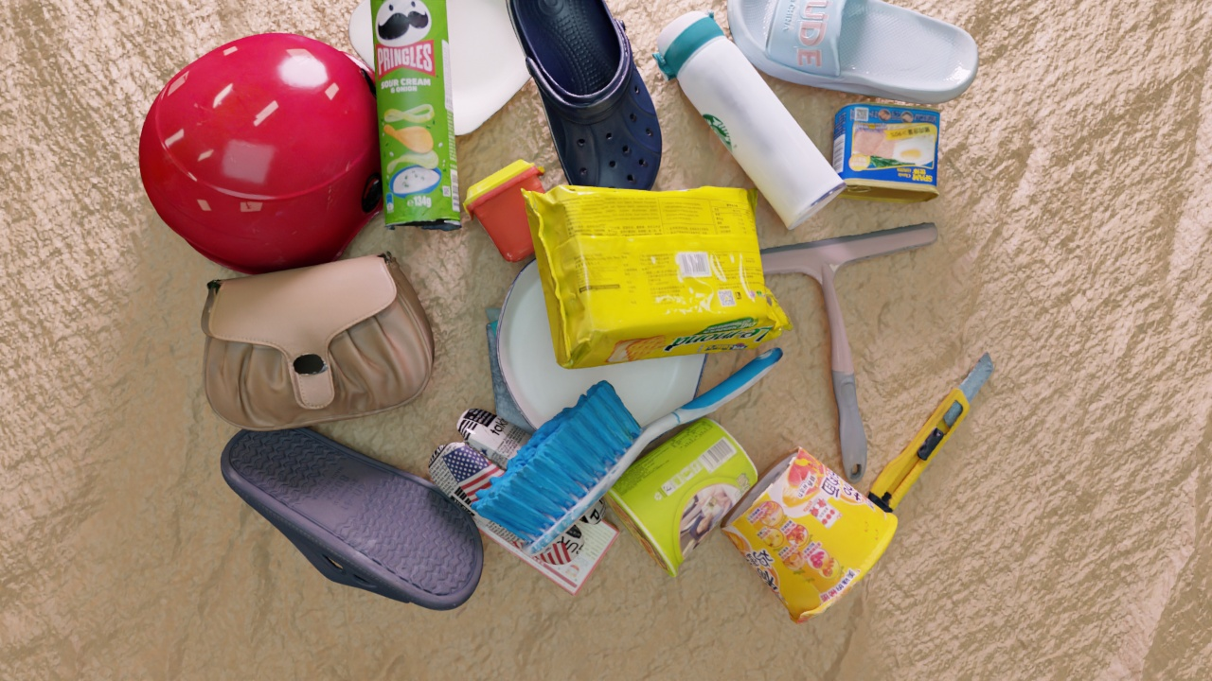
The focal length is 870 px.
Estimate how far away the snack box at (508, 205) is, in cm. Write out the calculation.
Opposite edges: (516, 160), (516, 262)
Physical size ≈ 9.5 cm
Size in pixels = 262 - 160 = 102 px
Depth = focal length · physical size / size in pixels = 870 · 9.5 / 102 = 81.0 cm
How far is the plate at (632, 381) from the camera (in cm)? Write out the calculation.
Opposite edges: (505, 295), (693, 398)
Physical size ≈ 20.2 cm
Size in pixels = √((693 - 505)² + (398 - 295)²) = 214 px
Depth = focal length · physical size / size in pixels = 870 · 20.2 / 214 = 82.1 cm
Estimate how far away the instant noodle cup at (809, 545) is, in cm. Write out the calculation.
Opposite edges: (894, 515), (791, 619)
Physical size ≈ 13.7 cm
Size in pixels = √((894 - 791)² + (619 - 515)²) = 146 px
Depth = focal length · physical size / size in pixels = 870 · 13.7 / 146 = 81.6 cm
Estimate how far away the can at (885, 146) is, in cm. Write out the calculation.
Opposite edges: (831, 153), (938, 153)
Physical size ≈ 10.4 cm
Size in pixels = 938 - 831 = 107 px
Depth = focal length · physical size / size in pixels = 870 · 10.4 / 107 = 84.6 cm
